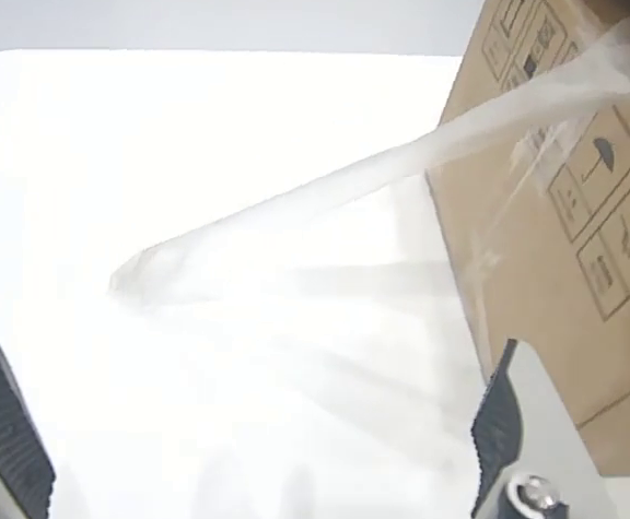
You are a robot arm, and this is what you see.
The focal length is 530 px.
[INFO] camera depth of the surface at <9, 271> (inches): 12.1
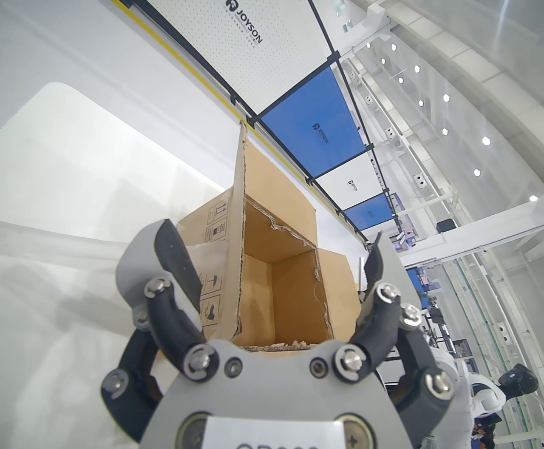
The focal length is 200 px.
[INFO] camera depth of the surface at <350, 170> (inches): 130.7
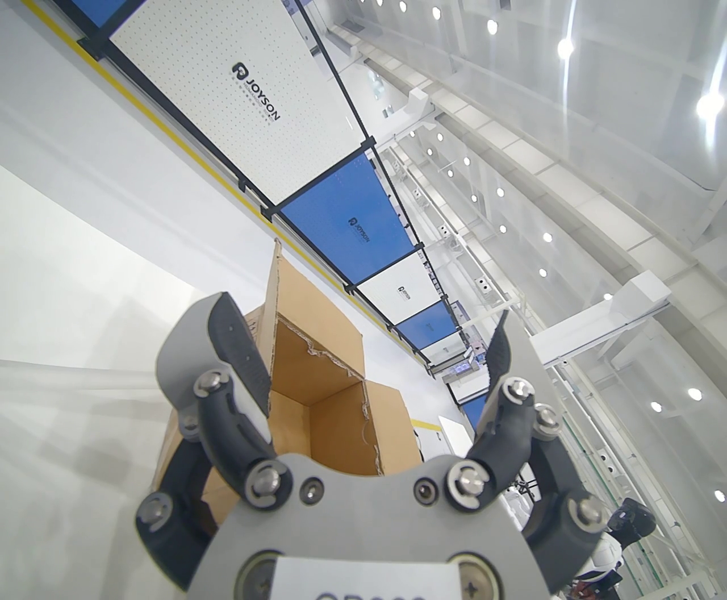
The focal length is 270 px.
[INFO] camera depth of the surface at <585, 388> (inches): 302.3
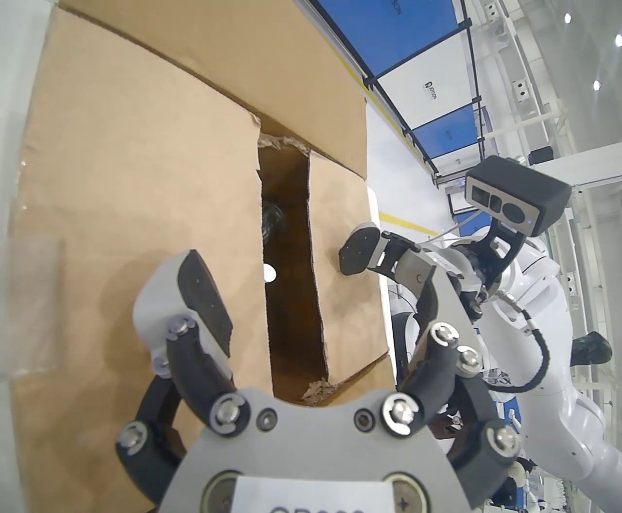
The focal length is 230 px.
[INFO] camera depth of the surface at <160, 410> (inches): 2.9
